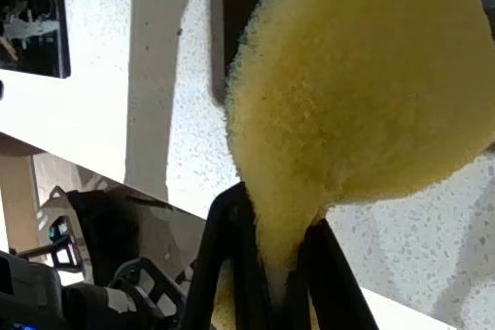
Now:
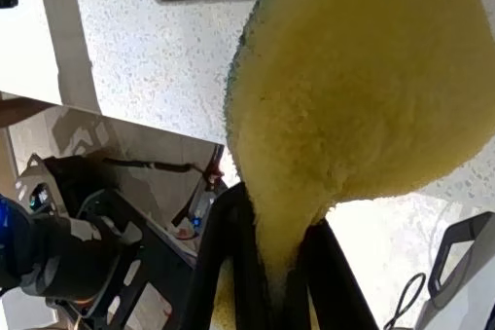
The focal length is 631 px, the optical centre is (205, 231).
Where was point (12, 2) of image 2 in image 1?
[63, 71]
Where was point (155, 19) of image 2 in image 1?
[210, 120]
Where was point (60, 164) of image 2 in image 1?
[83, 198]
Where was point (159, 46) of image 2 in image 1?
[213, 144]
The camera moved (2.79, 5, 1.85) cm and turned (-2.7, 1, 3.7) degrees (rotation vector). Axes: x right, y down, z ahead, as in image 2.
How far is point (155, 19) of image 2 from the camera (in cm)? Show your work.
Same point in image 1: (210, 120)
Lens distortion: small
With the camera's turn undone = (210, 120) rotated by (2.7, -1, -3.7) degrees = (191, 89)
Disparity in y = 89 - 19 = 70 px
Pixels from centre = 89 - 231 = -142 px
Depth = (focal length * move down - pixels from centre * move ahead) / disparity = (631 * 5 - (-142) * 1.85) / 70 = (3155 - (-262.7)) / 70 = 3417.7 / 70 = 48.8 cm
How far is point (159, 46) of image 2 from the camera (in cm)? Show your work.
Same point in image 1: (213, 144)
Lens distortion: small
With the camera's turn undone = (213, 144) rotated by (2.7, -1, -3.7) degrees = (195, 114)
Disparity in y = 114 - 46 = 68 px
Pixels from centre = 114 - 231 = -117 px
Depth = (focal length * move down - pixels from centre * move ahead) / disparity = (631 * 5 - (-117) * 1.85) / 68 = (3155 - (-216.45)) / 68 = 3371.45 / 68 = 49.6 cm
